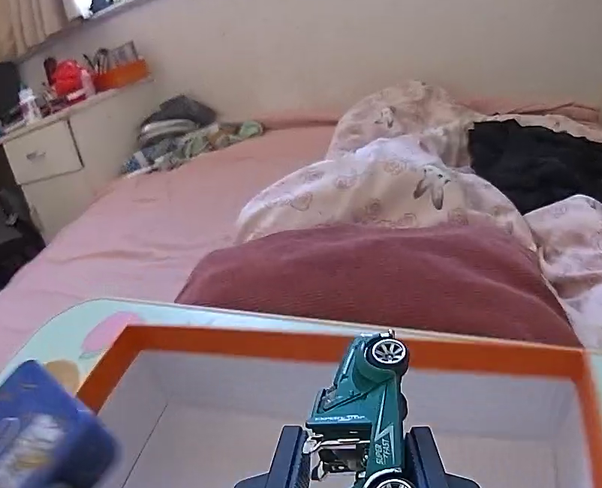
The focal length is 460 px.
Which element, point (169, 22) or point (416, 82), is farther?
point (169, 22)

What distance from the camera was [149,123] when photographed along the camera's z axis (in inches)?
56.26

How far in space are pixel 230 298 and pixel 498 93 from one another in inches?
42.42

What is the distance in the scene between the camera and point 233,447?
236mm

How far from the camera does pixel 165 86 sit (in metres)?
1.497

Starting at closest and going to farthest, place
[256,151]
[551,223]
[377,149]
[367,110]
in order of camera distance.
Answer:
1. [551,223]
2. [377,149]
3. [367,110]
4. [256,151]

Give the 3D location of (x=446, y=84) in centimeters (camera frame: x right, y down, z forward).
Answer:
(38.7, -45.9, 120.5)

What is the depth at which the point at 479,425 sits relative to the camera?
0.210m

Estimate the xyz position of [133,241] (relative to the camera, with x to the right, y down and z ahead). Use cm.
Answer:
(-35.7, -1.6, 95.5)

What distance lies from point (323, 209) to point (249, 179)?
0.569m

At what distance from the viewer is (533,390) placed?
0.192 meters

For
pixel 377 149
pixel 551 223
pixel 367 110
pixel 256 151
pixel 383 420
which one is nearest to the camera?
pixel 383 420

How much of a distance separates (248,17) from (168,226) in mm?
732

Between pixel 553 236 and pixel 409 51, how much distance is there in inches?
33.56

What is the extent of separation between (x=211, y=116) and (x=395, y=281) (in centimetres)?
125.7

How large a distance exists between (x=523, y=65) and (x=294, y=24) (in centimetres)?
65.0

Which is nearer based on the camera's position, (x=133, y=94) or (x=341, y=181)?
(x=341, y=181)

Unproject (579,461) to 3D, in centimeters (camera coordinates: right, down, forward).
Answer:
(11.5, 8.7, 15.2)

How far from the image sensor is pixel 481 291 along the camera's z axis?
33.0cm

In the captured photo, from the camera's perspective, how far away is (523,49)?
42.29 inches

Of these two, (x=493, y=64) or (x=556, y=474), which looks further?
(x=493, y=64)

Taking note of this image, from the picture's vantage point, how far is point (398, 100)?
1.072m

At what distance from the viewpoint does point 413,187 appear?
574mm
